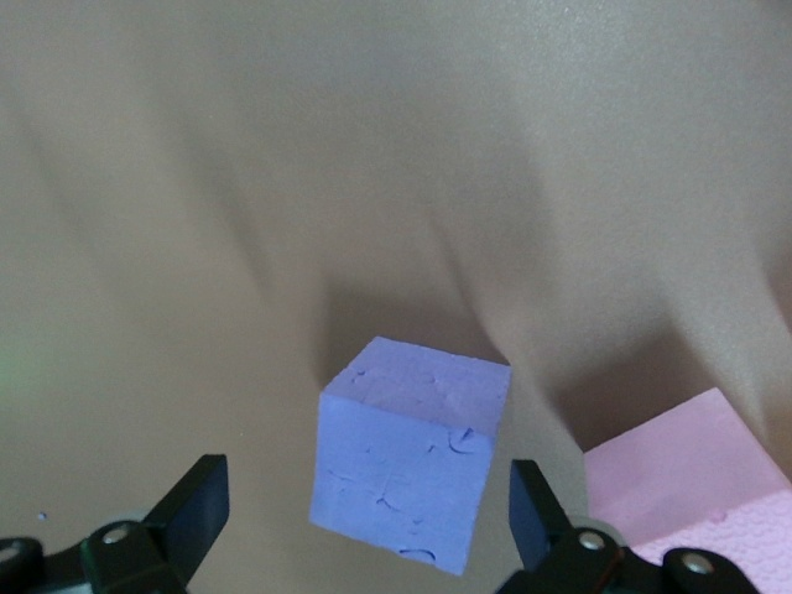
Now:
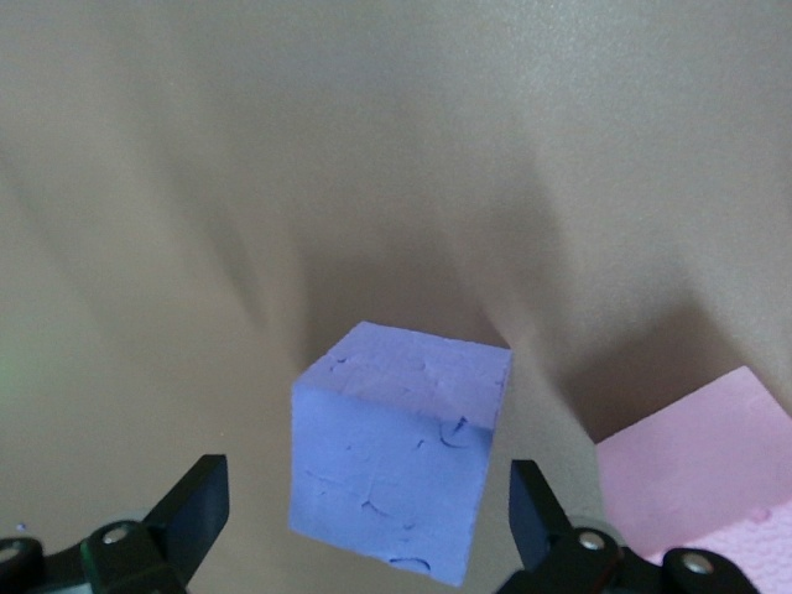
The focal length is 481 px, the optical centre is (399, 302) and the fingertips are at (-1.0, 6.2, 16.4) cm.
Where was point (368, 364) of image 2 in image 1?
[384, 377]
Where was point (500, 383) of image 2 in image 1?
[501, 396]
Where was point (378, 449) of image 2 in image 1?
[394, 452]
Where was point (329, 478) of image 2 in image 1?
[349, 477]
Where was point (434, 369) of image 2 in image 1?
[443, 383]
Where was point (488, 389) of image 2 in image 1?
[491, 402]
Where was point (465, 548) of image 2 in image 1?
[467, 542]
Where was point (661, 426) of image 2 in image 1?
[642, 438]
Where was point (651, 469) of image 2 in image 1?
[631, 476]
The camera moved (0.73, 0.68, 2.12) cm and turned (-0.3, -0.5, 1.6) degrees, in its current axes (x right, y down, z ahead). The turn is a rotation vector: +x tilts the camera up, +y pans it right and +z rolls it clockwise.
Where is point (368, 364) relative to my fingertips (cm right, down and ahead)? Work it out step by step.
Match in image 1: (384, 377)
Lens distortion: small
Corrected for the turn = (384, 377) rotated by (0.3, 0.5, -1.6) degrees = (390, 375)
Shift in x = 390 − 368 = 22 px
Pixels from centre = 390 − 399 = -9 px
Depth = (focal length × move right − pixels from centre × move ahead) ÷ shift = (481 × 0.73 − (-9) × 2.12) ÷ 22 = (351.13 − (-19.08)) ÷ 22 = 370.21 ÷ 22 = 16.8 cm
Right of the camera = (x − centre x) × depth ÷ focal length = (368 − 399) × 16.8 ÷ 481 = -1.1 cm
Down from the camera = (y − centre y) × depth ÷ focal length = (364 − 302) × 16.8 ÷ 481 = 2.2 cm
Offset = (right, down, depth) − fingertips = (-1.1, 2.2, 16.8) − (-1.0, 6.2, 16.4) = (-0.1, -4.0, 0.4) cm
If I closed now, would that point be between the fingertips? no
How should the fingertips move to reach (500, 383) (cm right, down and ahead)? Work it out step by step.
Match in image 1: (501, 396)
Lens distortion: small
Corrected for the turn = (501, 396) rotated by (0.3, 0.5, -1.6) degrees = (508, 391)
Shift in x = 508 − 500 = 8 px, too small to triangulate
Depth by eye ≈ 16.0 cm
Right of the camera = (x − centre x) × depth ÷ focal length = (500 − 399) × 16.0 ÷ 481 = 3.4 cm
Down from the camera = (y − centre y) × depth ÷ focal length = (383 − 302) × 16.0 ÷ 481 = 2.7 cm
Offset = (right, down, depth) − fingertips = (3.4, 2.7, 16.0) − (-1.0, 6.2, 16.4) = (4.4, -3.5, -0.4) cm
If I closed now, would that point be between the fingertips? no
